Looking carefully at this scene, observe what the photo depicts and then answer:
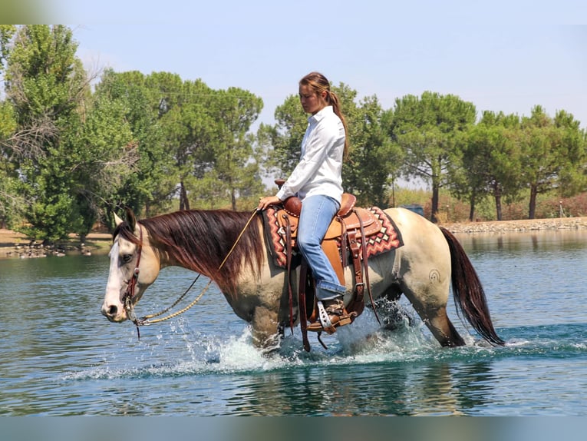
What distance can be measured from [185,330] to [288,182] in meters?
5.42

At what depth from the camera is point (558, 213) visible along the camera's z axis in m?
58.2

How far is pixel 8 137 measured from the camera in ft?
141

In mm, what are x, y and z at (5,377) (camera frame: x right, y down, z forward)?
(-3119, 1701, 8819)

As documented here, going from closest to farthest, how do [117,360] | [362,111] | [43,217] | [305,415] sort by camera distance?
[305,415], [117,360], [43,217], [362,111]

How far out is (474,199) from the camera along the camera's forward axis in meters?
58.9

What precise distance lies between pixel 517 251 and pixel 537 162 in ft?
88.7

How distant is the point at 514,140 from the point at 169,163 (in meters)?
24.7

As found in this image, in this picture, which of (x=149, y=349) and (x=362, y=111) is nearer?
(x=149, y=349)

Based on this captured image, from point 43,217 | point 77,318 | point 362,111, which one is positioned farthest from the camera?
point 362,111

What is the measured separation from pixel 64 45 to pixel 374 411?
42.8 meters

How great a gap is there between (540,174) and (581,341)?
158 feet

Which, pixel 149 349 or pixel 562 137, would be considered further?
pixel 562 137

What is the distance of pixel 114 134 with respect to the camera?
45.5m

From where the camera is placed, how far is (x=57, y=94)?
43.9 m

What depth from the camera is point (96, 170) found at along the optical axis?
45620mm

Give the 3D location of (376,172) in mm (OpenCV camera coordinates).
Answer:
(6525, -3776, 64066)

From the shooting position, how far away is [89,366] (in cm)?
936

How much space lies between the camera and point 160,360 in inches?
376

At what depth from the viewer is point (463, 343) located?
28.1 ft

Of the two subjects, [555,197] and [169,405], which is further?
[555,197]

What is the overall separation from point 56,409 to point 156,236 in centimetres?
180

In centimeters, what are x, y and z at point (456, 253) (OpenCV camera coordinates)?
(171, 34, 857)
